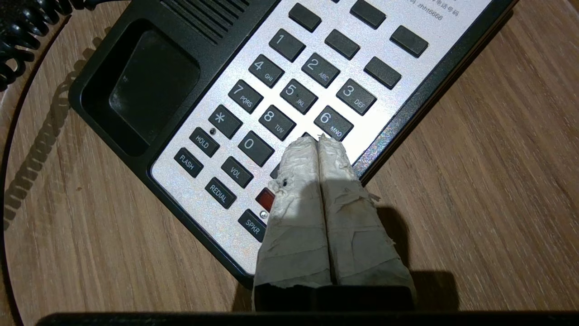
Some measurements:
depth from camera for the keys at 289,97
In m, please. 0.133 meters
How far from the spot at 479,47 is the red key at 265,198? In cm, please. 15.1 centimeters
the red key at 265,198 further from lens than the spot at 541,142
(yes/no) no
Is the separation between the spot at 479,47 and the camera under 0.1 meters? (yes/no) no
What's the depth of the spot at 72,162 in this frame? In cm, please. 18.9 centimeters
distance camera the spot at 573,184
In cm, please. 15.0 centimeters
